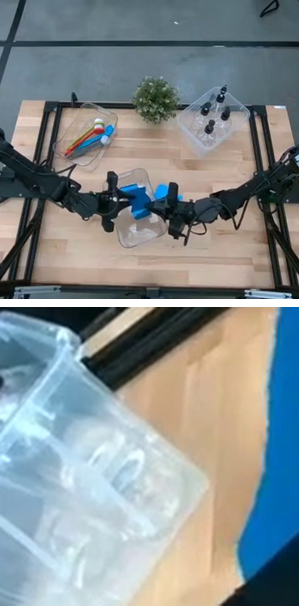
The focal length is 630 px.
Which sits closer to the camera, point x=59, y=513 or point x=98, y=362, in this frame?
point x=59, y=513
Which sits closer to the camera, point x=95, y=409 or point x=234, y=344, in this frame?
point x=95, y=409
Work out how far point x=78, y=513 is from point x=59, y=513.
1.3cm
the depth at point x=39, y=409?
41.0cm
